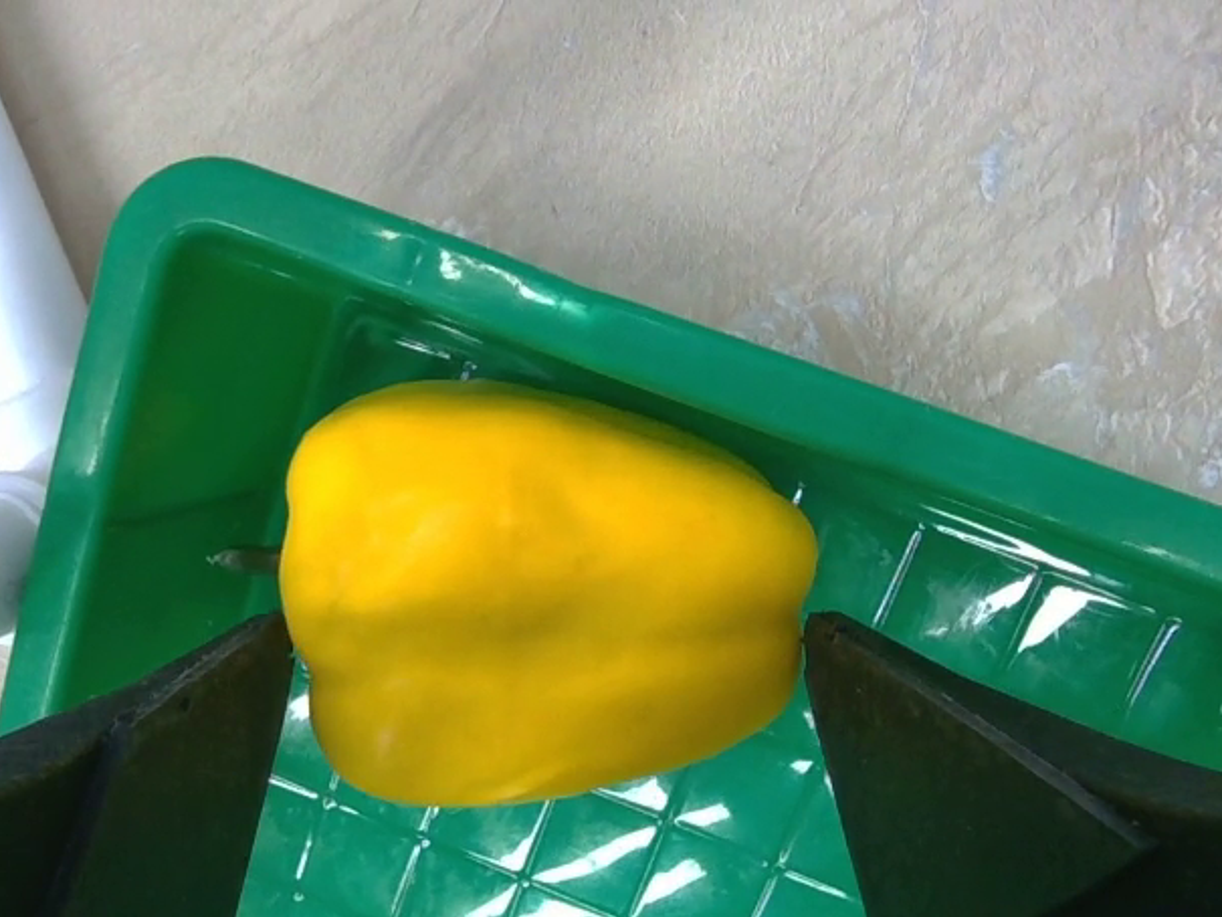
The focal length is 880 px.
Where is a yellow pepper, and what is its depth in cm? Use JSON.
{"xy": [552, 564], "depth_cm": 12.5}
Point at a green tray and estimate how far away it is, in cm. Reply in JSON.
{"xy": [1164, 617], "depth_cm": 17.7}
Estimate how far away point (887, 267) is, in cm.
17.8
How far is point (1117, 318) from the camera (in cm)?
17.3
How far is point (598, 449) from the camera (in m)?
0.130
